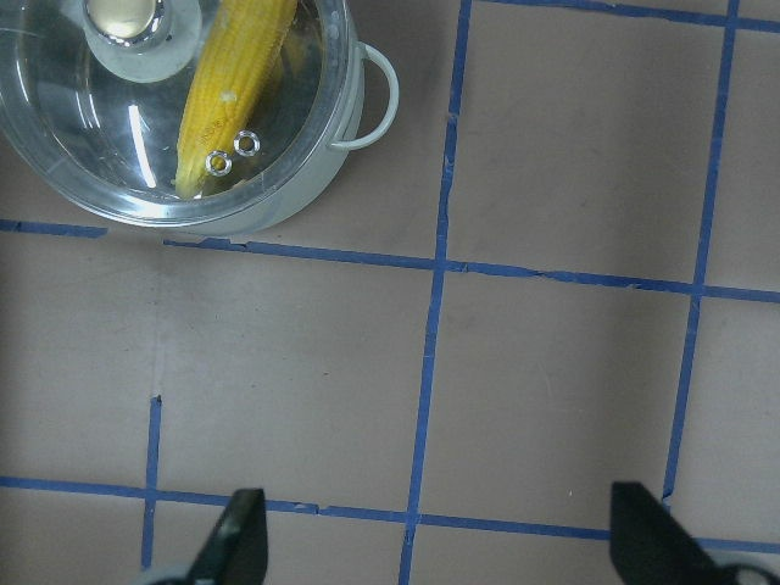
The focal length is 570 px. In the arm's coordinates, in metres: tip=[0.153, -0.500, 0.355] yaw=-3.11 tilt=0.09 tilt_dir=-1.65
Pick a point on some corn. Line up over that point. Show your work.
Corn: at (239, 55)
Spot straight below the gripper: (403, 349)
Gap right in the image ≈ -0.114 m
Gap up in the image ≈ 0.226 m
Image right, in the arm's axes = (cos(yaw), sin(yaw)) = (cos(-3.11), sin(-3.11)) = (-1.000, -0.032)
Image up, in the arm's axes = (-sin(yaw), cos(yaw)) = (0.032, -1.000)
Move = gap right × image right + gap up × image up = -0.114 × (-1.000, -0.032) + 0.226 × (0.032, -1.000) = (0.121, -0.222) m
New position = tip + move = (0.153, -0.500) + (0.121, -0.222) = (0.274, -0.722) m
Distance to move = √(0.121² + (-0.222)²) = 0.253 m
Already lined up (within 0.02 m)? 0.253 ≥ 0.02, so no
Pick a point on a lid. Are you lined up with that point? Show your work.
Lid: at (95, 79)
Spot straight below the gripper: (403, 349)
Gap right in the image ≈ -0.224 m
Gap up in the image ≈ 0.216 m
Image right, in the arm's axes = (cos(yaw), sin(yaw)) = (cos(-3.11), sin(-3.11)) = (-1.000, -0.032)
Image up, in the arm's axes = (-sin(yaw), cos(yaw)) = (0.032, -1.000)
Move = gap right × image right + gap up × image up = -0.224 × (-1.000, -0.032) + 0.216 × (0.032, -1.000) = (0.231, -0.209) m
New position = tip + move = (0.153, -0.500) + (0.231, -0.209) = (0.384, -0.709) m
Distance to move = √(0.231² + (-0.209)²) = 0.312 m
Lined up (within 0.02 m)? 0.312 ≥ 0.02, so no
